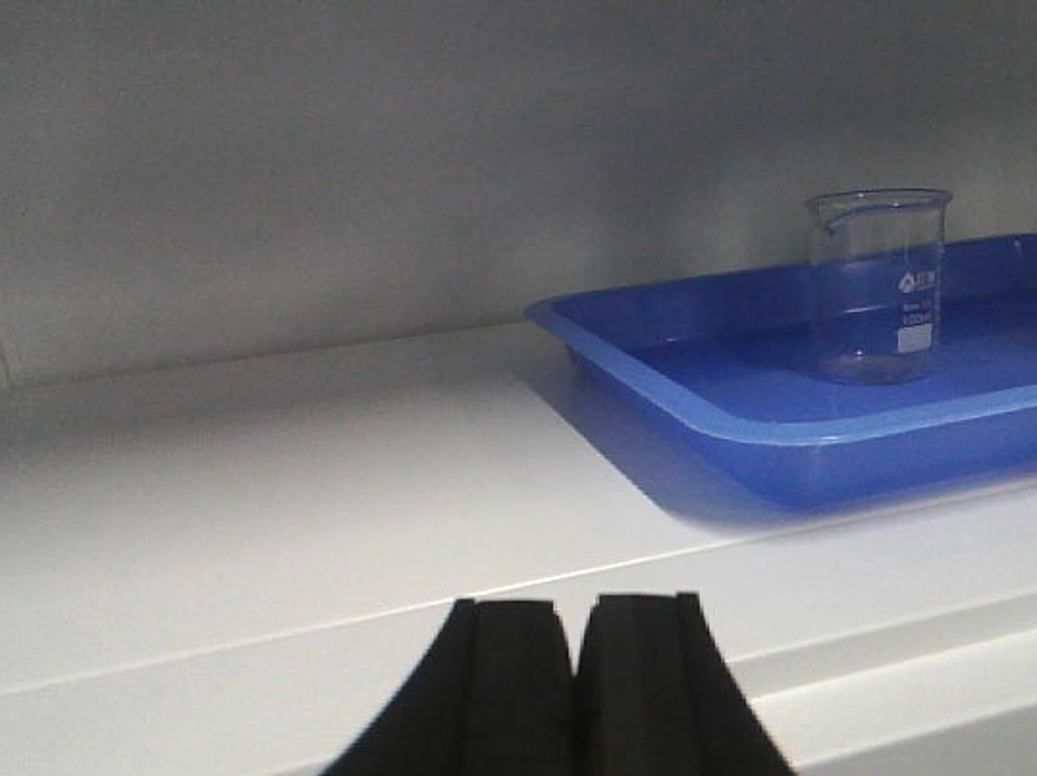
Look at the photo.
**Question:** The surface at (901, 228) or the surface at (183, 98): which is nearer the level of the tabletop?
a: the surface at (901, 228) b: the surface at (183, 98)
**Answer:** a

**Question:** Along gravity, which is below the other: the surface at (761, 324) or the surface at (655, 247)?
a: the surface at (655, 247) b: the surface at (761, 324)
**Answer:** b

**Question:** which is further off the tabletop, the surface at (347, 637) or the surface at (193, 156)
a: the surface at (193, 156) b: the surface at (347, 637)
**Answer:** a

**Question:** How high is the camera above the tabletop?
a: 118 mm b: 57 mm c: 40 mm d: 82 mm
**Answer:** a

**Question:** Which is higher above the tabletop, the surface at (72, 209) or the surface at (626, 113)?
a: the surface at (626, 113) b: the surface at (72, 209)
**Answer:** a

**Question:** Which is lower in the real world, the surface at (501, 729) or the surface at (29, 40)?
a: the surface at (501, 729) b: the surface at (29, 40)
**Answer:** a

